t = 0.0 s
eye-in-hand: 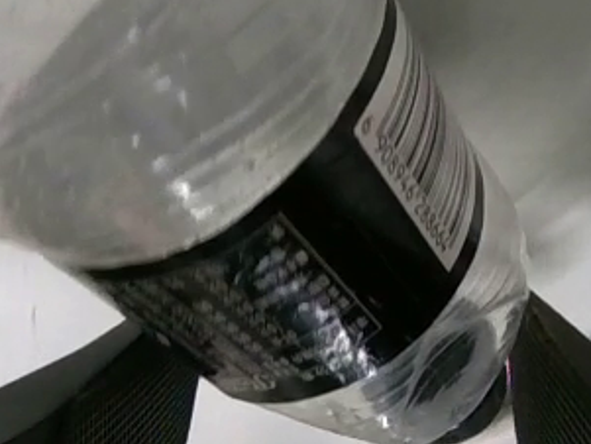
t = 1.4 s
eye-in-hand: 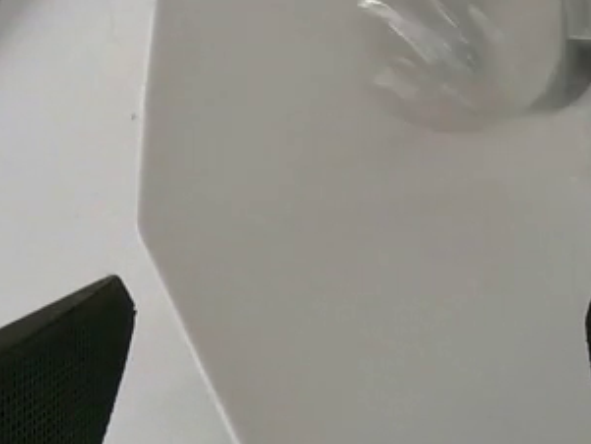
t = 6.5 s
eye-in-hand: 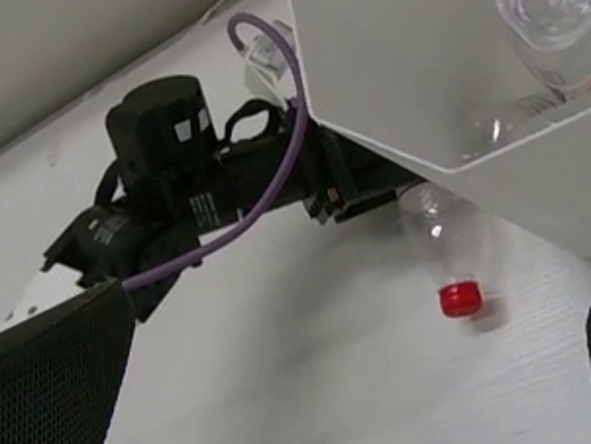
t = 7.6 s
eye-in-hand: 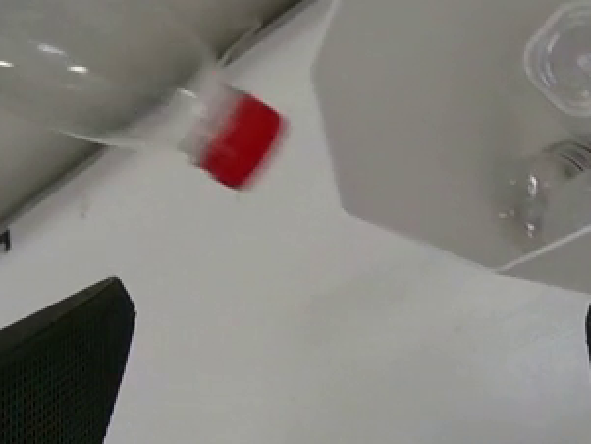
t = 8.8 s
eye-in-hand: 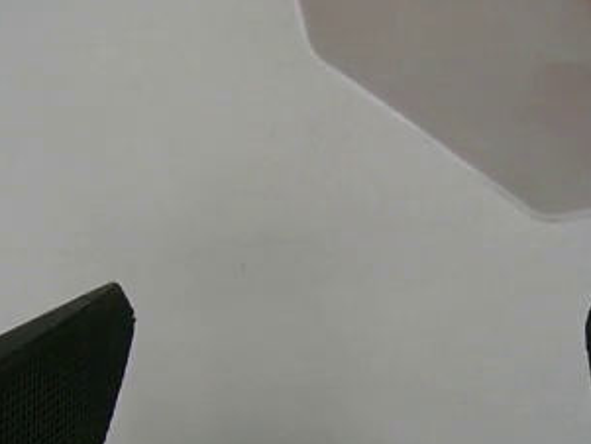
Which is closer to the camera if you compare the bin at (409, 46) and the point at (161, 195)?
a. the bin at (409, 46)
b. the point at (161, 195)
a. the bin at (409, 46)
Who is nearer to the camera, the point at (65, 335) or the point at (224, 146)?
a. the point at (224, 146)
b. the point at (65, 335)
b. the point at (65, 335)
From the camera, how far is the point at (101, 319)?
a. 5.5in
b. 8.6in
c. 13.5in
a. 5.5in
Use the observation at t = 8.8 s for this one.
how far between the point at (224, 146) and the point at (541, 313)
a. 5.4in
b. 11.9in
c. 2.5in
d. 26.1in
b. 11.9in
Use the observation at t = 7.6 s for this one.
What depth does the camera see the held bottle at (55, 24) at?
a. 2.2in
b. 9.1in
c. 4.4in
b. 9.1in
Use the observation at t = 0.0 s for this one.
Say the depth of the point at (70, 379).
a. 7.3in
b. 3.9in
b. 3.9in
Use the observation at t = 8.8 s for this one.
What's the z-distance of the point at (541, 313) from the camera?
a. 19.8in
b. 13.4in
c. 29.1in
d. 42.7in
a. 19.8in
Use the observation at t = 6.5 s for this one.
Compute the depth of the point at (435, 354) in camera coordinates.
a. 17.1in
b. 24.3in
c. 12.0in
b. 24.3in
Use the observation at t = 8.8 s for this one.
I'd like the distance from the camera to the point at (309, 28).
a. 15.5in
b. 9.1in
b. 9.1in
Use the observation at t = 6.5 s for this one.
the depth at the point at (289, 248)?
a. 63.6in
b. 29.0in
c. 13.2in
b. 29.0in
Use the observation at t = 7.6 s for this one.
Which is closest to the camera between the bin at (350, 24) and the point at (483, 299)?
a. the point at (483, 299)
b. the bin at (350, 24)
b. the bin at (350, 24)
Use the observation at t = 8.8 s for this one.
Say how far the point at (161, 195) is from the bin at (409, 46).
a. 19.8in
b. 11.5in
a. 19.8in
